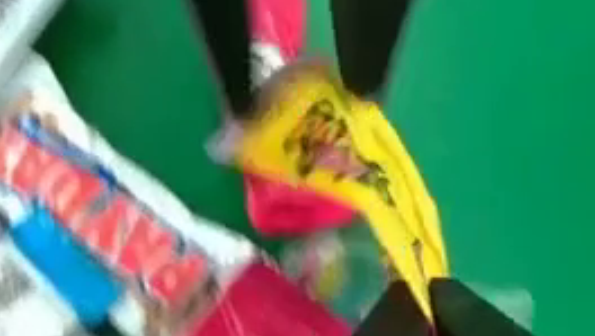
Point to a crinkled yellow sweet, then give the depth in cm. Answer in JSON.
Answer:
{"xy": [348, 163], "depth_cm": 11.5}

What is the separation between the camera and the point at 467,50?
0.252 metres

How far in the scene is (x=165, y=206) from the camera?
0.202 m

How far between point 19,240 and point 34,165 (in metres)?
0.021

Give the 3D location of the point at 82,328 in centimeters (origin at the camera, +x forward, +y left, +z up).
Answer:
(19.1, 5.5, -4.1)

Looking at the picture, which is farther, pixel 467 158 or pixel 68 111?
pixel 467 158

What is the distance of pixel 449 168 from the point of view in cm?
23.4

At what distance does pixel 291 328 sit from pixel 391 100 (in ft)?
0.276

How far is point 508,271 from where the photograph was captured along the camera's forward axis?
223mm

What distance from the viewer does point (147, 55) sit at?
236 millimetres

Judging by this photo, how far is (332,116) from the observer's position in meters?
0.117

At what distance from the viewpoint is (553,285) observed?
8.78 inches

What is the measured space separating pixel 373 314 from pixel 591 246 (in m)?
0.163

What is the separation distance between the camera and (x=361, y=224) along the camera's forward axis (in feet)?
0.722

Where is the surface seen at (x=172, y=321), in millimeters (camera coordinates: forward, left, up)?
(194, 32, -40)

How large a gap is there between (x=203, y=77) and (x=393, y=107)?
61 mm

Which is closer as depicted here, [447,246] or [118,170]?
[118,170]
